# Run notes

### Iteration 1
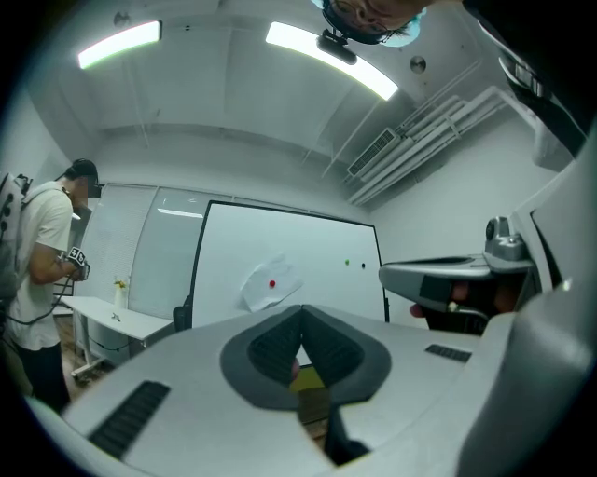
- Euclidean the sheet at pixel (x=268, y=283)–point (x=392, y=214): 2.40 m
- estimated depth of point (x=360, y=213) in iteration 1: 2.51 m
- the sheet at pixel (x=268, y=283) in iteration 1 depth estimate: 0.66 m

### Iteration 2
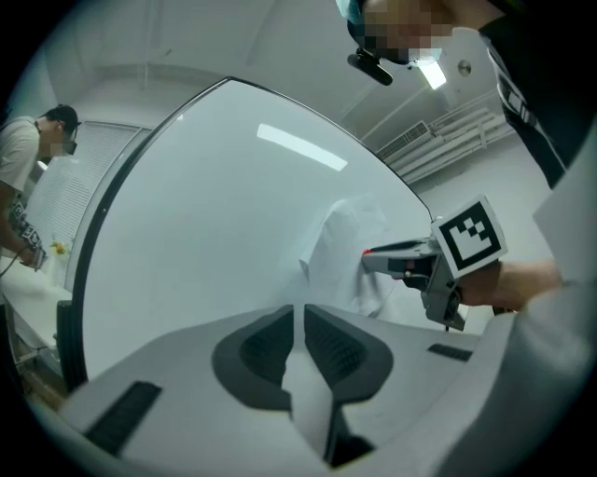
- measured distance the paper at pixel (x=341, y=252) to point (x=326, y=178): 0.14 m
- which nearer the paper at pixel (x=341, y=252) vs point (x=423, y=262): Point (x=423, y=262)
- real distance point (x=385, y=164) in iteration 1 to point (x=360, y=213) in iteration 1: 0.98 m

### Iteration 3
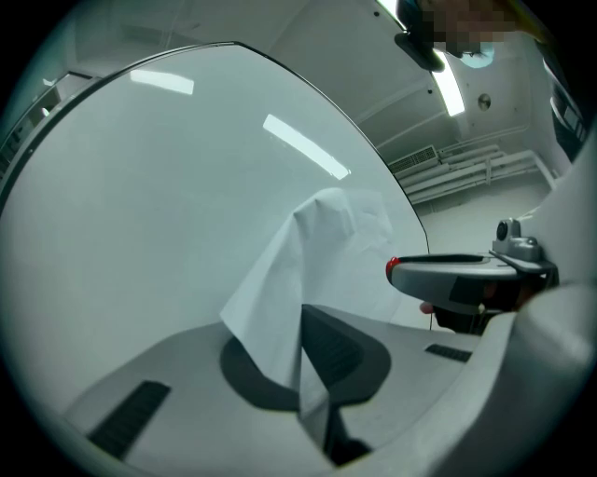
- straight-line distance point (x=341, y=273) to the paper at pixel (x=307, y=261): 0.05 m
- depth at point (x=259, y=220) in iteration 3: 0.10 m
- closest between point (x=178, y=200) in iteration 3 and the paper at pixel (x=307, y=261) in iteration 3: Point (x=178, y=200) in iteration 3
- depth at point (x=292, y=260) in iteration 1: 0.75 m
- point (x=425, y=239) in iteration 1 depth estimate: 1.64 m
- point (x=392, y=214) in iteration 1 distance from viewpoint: 2.17 m
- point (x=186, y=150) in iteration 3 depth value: 0.08 m
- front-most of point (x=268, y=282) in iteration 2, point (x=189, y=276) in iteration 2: Point (x=189, y=276) in iteration 2
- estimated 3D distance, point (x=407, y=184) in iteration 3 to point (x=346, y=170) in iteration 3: 2.12 m
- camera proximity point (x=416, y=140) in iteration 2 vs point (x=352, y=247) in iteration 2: Point (x=352, y=247) in iteration 2
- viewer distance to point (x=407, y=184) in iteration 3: 1.62 m
